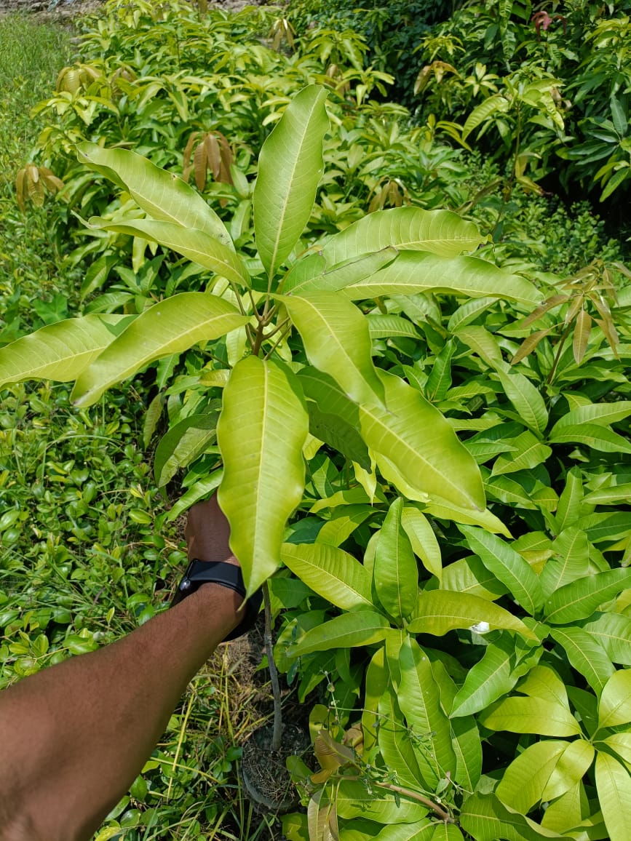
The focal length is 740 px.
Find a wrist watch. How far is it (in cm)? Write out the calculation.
Pixel: (225, 580)
Edge pixels: (188, 569), (258, 613)
Apparent size = √((258 − 188)² + (613 − 569)²) = 83 px
Actual size ≈ 7.5 cm
Depth = focal length × actual size / apparent size = 740 × 7.5 / 83 = 66.9 cm
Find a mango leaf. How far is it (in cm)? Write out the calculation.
Pixel: (260, 462)
Edge pixels: (251, 593), (263, 361)
Apparent size = √((263 − 251)² + (593 − 361)²) = 232 px
Actual size ≈ 15.5 cm
Depth = focal length × actual size / apparent size = 740 × 15.5 / 232 = 49.4 cm
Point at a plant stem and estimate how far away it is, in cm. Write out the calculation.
Pixel: (273, 672)
Edge pixels: (266, 581), (278, 749)
Apparent size = √((278 − 266)² + (749 − 581)²) = 168 px
Actual size ≈ 18.0 cm
Depth = focal length × actual size / apparent size = 740 × 18.0 / 168 = 79.3 cm
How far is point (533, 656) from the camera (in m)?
0.718
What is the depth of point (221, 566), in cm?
67.1
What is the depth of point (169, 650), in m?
0.600
